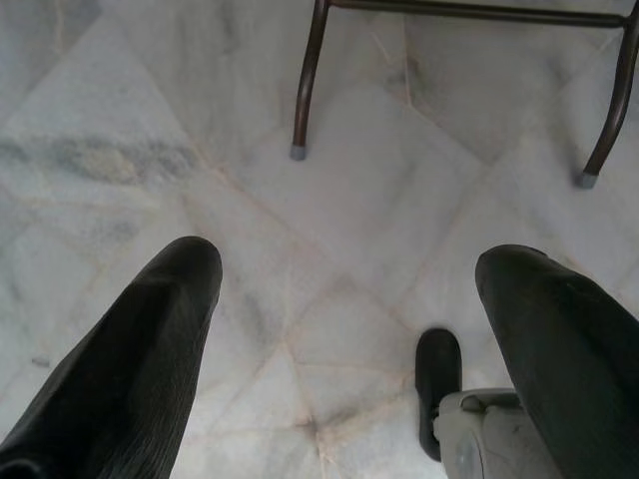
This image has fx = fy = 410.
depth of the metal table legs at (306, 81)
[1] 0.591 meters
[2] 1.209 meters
[1] 0.591 meters
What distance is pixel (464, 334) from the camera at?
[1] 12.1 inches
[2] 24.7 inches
[2] 24.7 inches
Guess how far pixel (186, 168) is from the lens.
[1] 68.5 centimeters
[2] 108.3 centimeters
[1] 68.5 centimeters
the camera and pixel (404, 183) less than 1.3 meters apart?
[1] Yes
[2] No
[1] Yes
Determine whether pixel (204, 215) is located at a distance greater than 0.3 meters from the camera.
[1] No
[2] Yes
[2] Yes
